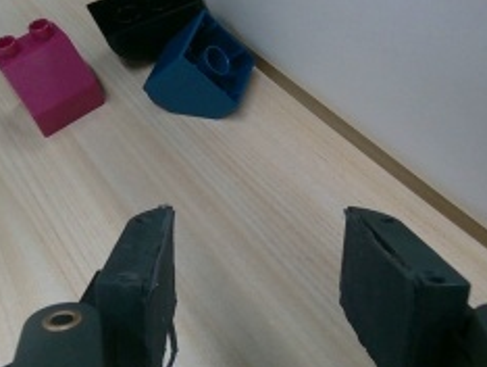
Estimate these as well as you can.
If you sort the blue block at (196, 82) and the magenta block at (50, 76) by negative x ascending, which is at index 0, the magenta block at (50, 76) or the blue block at (196, 82)? Answer in JSON.
=> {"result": "the blue block"}
If a caption for this image read 'the blue block at (196, 82) is on the left, the magenta block at (50, 76) is on the right', would the caption contain an error? Answer in JSON.
=> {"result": "yes"}
